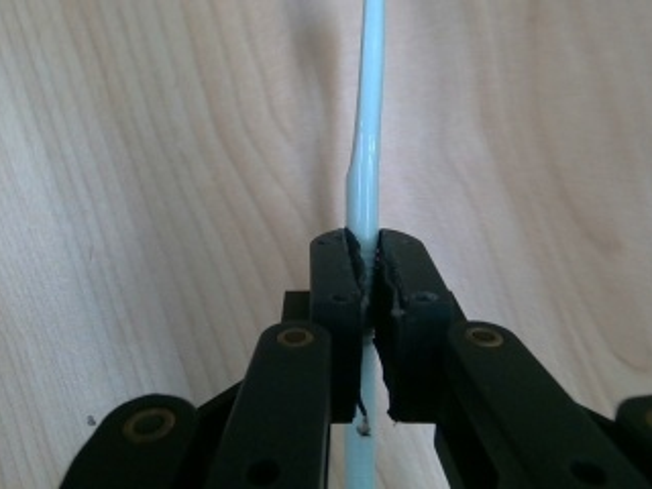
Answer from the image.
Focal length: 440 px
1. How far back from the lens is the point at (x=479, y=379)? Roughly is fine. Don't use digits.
six centimetres
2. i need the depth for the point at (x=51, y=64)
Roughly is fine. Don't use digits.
fourteen centimetres
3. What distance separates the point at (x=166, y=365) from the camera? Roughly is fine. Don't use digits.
fourteen centimetres
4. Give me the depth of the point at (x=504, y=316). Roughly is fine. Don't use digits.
fifteen centimetres
